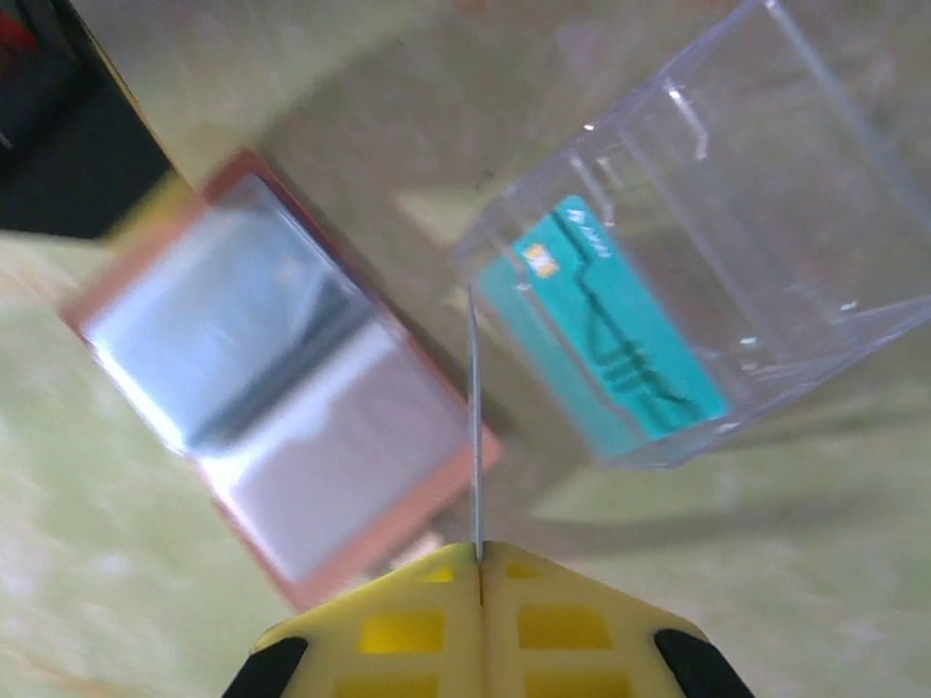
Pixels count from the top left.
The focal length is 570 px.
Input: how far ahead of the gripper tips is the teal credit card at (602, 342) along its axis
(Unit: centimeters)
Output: 10.9 cm
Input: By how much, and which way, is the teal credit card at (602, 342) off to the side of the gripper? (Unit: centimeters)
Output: Right: 4.4 cm
